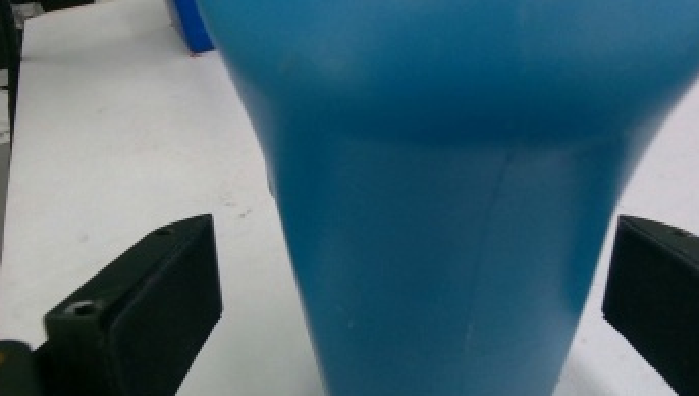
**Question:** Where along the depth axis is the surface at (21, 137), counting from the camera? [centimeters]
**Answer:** 32.9 cm.

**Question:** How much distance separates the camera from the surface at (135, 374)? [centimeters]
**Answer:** 6.6 cm.

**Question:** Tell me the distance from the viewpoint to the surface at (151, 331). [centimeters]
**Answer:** 7.1 cm.

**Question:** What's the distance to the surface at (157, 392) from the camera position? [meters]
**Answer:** 0.072 m.

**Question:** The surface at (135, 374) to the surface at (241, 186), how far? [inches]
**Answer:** 8.1 in.

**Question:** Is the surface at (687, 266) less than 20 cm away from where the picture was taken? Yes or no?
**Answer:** Yes.

